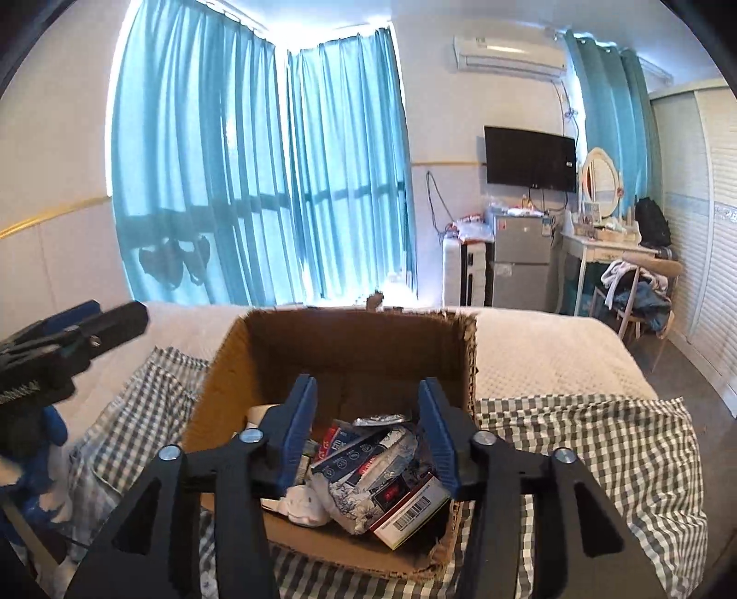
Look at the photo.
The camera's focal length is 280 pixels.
am i right that the spot at pixel (285, 187) is further from camera than the checked cloth located at (576, 443) Yes.
am i right that the small fridge located at (521, 263) is further from camera than the spot at pixel (320, 337) Yes.
am i right that the blue-patterned packet located at (369, 479) is further from camera than the open cardboard box located at (350, 341) No.
am i right that the spot at pixel (397, 282) is further from camera than the spot at pixel (228, 102) Yes.
am i right that the spot at pixel (553, 169) is further from camera than the spot at pixel (388, 113) No.
how far away is the spot at pixel (348, 87) from the camera in this shot
Answer in metres. Around 1.69 meters.
how far apart the spot at pixel (348, 87) and the small fridge located at (521, 263)
Answer in metres. Around 1.79 meters.
